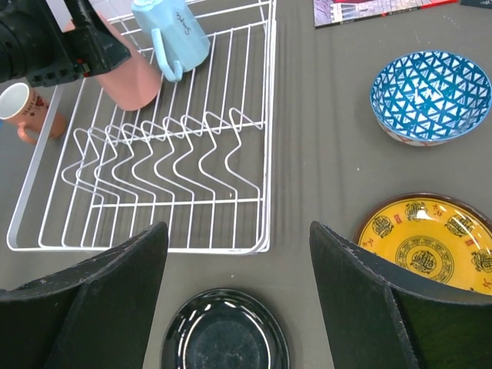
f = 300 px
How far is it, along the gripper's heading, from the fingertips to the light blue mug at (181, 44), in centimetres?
36.8
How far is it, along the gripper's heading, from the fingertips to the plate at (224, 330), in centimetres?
1.6
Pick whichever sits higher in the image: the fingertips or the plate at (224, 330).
the fingertips
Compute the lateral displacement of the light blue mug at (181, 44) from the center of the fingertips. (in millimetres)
91 to the left
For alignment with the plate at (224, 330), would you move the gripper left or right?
left
